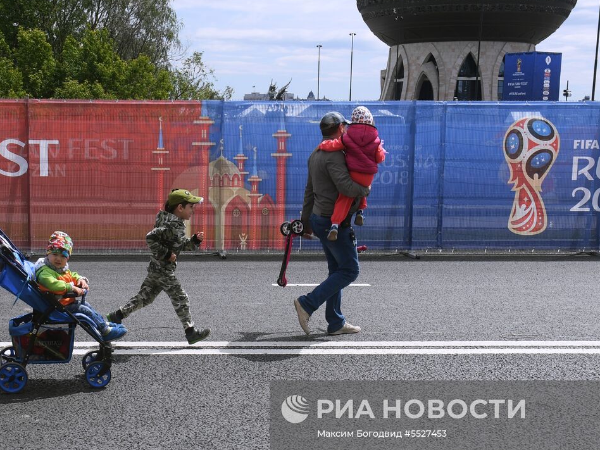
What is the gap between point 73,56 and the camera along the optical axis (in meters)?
37.1

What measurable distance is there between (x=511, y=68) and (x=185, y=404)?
45534 millimetres

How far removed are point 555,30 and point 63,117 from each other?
66655 millimetres

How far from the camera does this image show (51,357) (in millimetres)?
5184

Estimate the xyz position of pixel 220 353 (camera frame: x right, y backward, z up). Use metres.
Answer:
(-0.60, -6.02, -0.97)

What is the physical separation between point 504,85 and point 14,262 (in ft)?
153

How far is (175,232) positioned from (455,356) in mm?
2265

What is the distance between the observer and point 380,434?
4.41 meters

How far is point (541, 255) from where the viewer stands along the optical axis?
39.3ft

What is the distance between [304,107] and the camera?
38.8ft

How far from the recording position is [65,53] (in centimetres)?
3771

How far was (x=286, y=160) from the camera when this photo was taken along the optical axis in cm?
1191

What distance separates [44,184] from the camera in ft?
38.0

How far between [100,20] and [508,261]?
4848 cm

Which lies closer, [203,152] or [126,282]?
[126,282]

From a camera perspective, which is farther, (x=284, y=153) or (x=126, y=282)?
(x=284, y=153)

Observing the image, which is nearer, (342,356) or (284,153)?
(342,356)

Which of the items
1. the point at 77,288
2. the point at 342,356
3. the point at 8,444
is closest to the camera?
the point at 8,444

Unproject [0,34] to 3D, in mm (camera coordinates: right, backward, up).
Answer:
(-17197, -45608, 10957)

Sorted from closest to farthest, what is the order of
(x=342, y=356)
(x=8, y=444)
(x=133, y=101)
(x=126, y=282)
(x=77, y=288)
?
(x=8, y=444) → (x=77, y=288) → (x=342, y=356) → (x=126, y=282) → (x=133, y=101)

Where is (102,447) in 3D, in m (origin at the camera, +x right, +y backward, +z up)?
(-1.03, -4.17, -1.16)

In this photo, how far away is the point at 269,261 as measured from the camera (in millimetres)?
11164

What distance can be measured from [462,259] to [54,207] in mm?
5964
